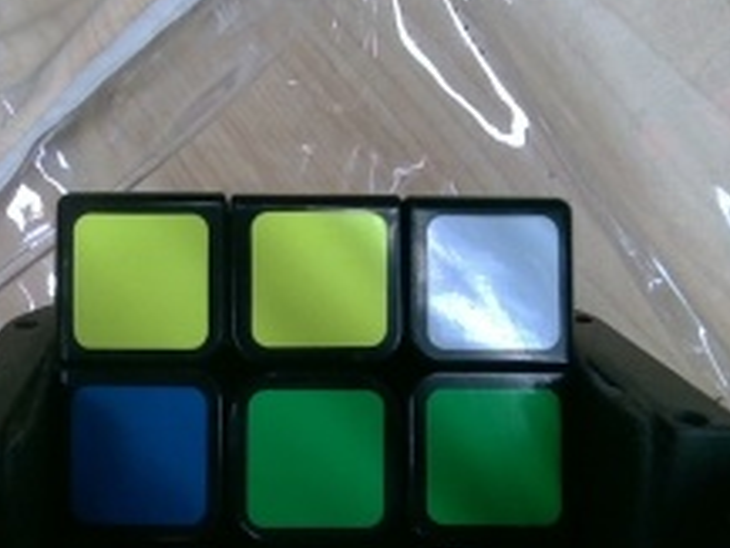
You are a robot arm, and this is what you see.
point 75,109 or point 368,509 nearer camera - Point 368,509
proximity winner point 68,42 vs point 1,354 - Point 1,354
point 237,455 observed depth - 7.8 cm
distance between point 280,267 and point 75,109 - 11.0 cm
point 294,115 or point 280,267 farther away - Point 294,115
